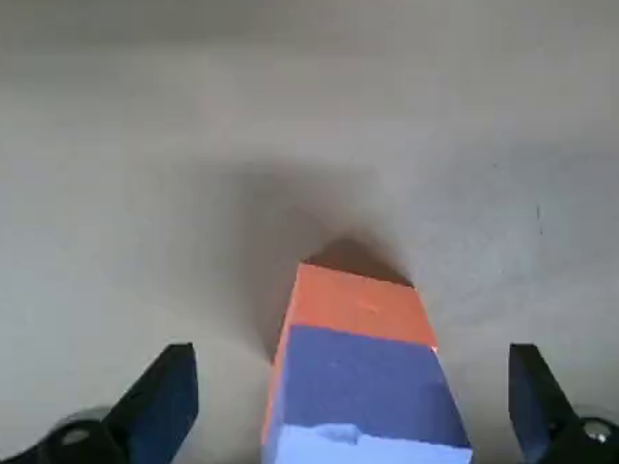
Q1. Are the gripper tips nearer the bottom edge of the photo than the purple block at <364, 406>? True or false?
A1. False

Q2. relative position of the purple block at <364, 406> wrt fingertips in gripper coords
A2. 2 mm right, 20 mm down, 2 mm forward

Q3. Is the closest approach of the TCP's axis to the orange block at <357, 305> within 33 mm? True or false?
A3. True

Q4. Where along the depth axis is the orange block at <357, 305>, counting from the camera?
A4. 230 mm

